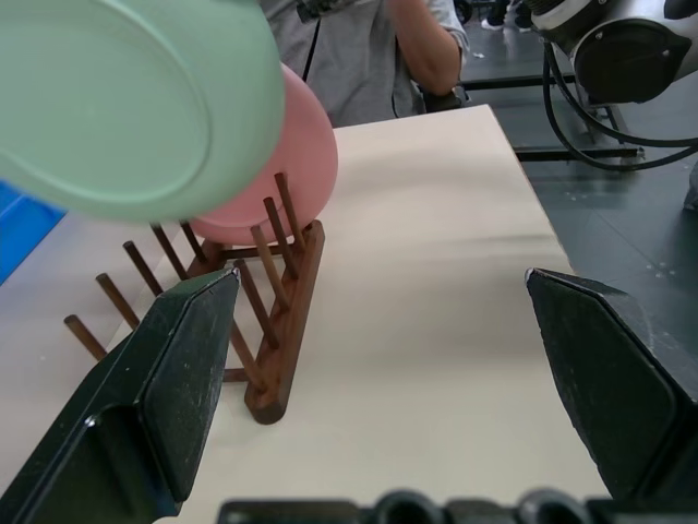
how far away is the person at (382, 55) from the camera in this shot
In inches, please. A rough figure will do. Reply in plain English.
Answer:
From the viewpoint of this photo, the person at (382, 55) is 35 inches away.
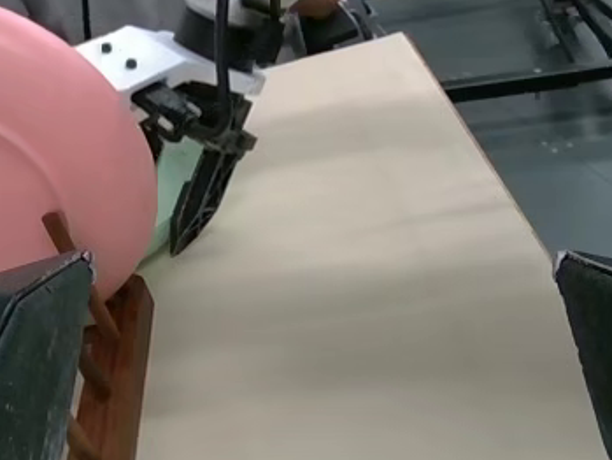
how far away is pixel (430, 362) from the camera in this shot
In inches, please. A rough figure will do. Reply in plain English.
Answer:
From the viewpoint of this photo, pixel (430, 362) is 12 inches away.
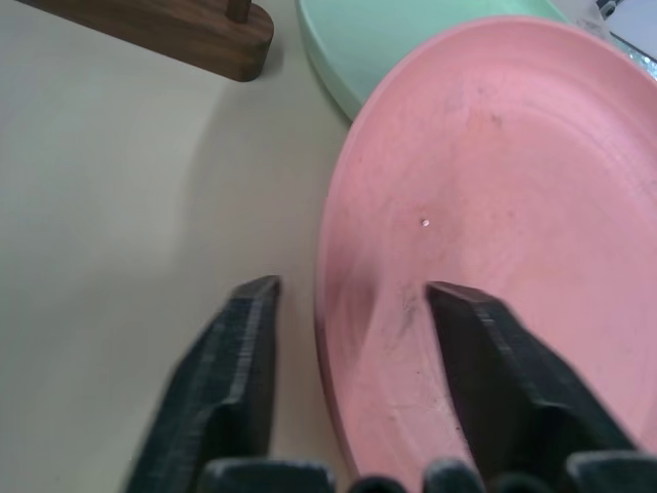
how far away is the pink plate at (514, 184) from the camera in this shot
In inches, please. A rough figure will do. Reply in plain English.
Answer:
From the viewpoint of this photo, the pink plate at (514, 184) is 6 inches away.
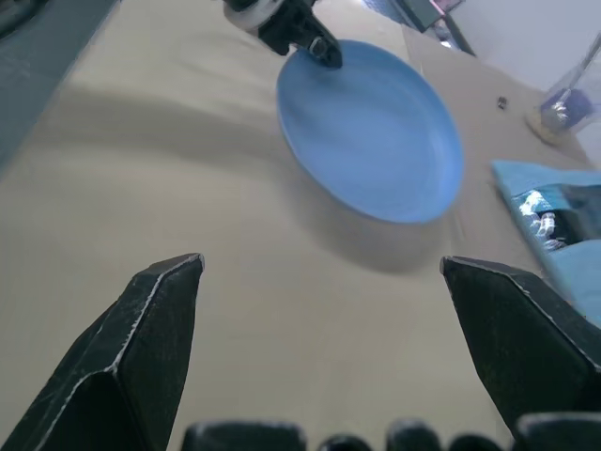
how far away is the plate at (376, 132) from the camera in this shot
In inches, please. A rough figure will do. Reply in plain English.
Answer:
From the viewpoint of this photo, the plate at (376, 132) is 15 inches away.
